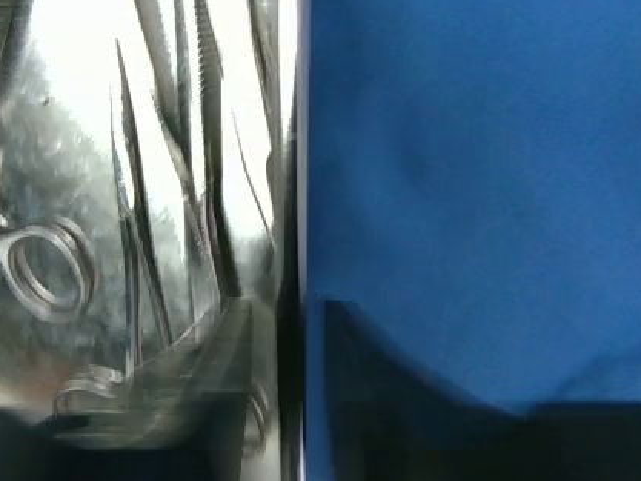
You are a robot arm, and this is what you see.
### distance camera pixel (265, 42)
13.2 centimetres.

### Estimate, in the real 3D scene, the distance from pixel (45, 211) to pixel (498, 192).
11.6 centimetres.

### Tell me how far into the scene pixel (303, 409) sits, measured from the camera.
15.8 centimetres.

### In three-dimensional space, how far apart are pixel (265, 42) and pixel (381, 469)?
9.7 centimetres.

